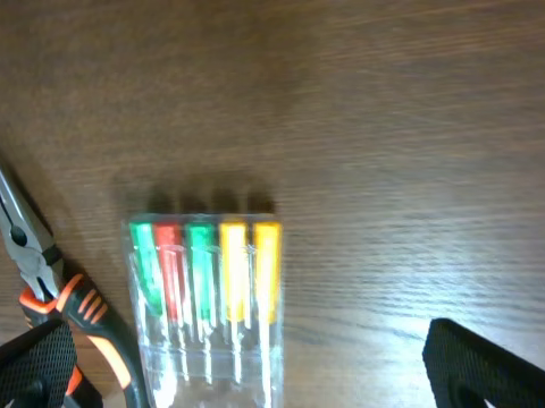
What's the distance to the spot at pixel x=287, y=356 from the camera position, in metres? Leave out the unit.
0.196
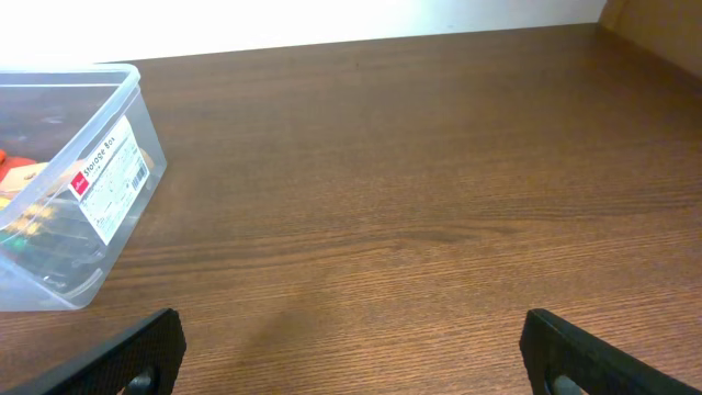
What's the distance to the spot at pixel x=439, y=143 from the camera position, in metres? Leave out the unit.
0.380
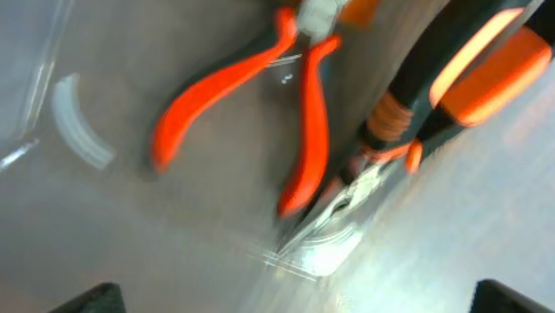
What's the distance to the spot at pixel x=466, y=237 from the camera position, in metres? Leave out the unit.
0.195
